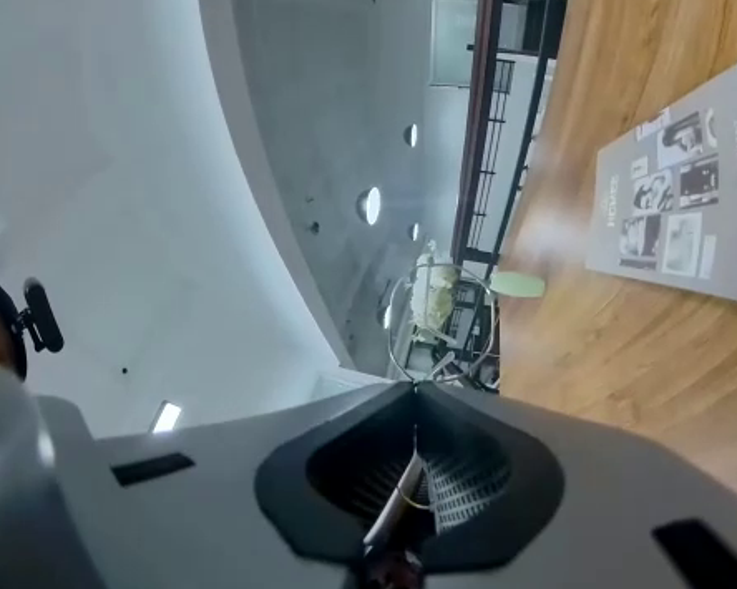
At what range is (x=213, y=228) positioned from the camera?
1.811m

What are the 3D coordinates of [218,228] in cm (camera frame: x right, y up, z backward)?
(-115.8, 47.3, -178.3)

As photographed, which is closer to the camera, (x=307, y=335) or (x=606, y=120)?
(x=606, y=120)

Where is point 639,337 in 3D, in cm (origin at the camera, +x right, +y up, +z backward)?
(28.8, -5.9, -17.9)

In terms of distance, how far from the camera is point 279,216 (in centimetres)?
160.0

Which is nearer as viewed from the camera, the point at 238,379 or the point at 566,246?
the point at 566,246

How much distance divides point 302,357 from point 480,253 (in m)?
2.613

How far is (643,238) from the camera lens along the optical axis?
15.0 centimetres

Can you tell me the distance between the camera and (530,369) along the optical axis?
1.641 feet

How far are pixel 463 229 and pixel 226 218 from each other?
157.2cm

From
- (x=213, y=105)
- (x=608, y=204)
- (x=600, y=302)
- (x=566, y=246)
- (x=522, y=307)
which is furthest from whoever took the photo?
(x=213, y=105)

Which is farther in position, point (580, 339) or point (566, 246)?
point (566, 246)

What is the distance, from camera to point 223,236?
1850mm

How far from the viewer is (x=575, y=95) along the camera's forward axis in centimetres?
31.1

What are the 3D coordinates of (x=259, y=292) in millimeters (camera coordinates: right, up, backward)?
(-1045, 2, -2387)

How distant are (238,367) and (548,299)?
139.99 inches

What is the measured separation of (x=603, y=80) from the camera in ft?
0.679

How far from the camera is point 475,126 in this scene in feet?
2.378

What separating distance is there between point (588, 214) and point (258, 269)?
2160 mm

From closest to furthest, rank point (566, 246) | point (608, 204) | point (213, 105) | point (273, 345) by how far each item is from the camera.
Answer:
1. point (608, 204)
2. point (566, 246)
3. point (213, 105)
4. point (273, 345)

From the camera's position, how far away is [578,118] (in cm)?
31.1

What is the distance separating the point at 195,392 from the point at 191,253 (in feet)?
5.265

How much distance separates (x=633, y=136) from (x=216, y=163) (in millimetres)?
1724
